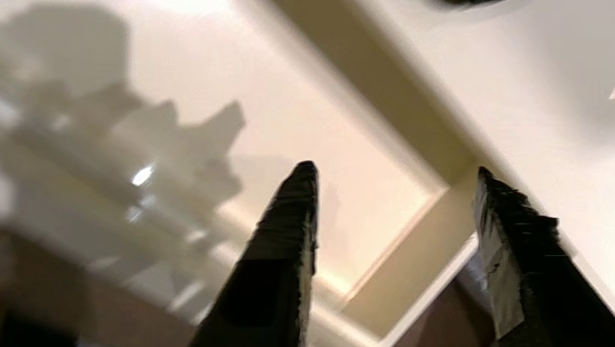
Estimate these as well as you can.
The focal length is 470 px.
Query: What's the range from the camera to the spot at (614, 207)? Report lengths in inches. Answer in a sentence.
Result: Relative to the camera, the spot at (614, 207) sits at a depth of 13.4 in.
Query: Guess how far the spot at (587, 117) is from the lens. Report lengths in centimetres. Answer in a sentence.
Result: The distance from the camera to the spot at (587, 117) is 29.9 cm.
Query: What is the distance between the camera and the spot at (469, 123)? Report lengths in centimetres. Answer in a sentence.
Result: The spot at (469, 123) sits 26.9 cm from the camera.
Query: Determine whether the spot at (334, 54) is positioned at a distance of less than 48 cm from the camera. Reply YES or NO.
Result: YES
